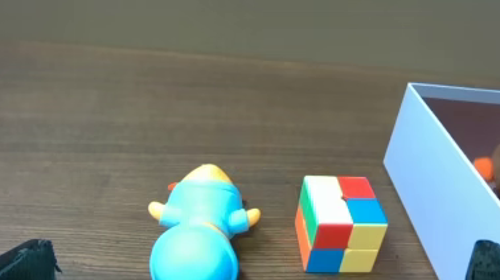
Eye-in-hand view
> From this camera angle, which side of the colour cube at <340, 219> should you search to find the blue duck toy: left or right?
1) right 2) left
2
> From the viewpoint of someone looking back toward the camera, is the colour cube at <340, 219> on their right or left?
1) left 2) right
1
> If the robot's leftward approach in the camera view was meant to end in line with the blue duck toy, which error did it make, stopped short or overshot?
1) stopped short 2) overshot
1
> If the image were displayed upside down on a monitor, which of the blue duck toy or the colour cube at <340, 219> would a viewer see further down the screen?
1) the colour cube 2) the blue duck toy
1
